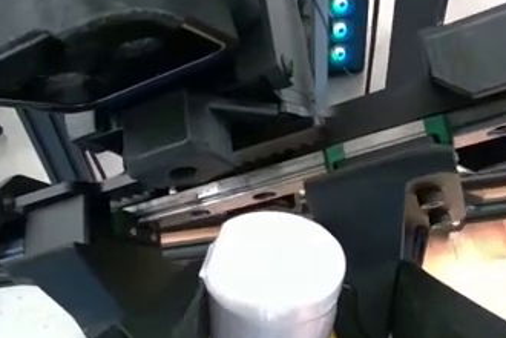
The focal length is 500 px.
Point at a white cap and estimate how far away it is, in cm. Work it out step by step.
Pixel: (273, 272)
Edge pixels: (210, 297), (338, 297)
Size in pixels = 338 - 210 = 128 px
True size ≈ 2.2 cm
Distance = focal length × true size / size in pixels = 500 × 2.2 / 128 = 8.6 cm
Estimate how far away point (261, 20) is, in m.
0.11
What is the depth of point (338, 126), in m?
0.12
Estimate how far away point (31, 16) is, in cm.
7.8
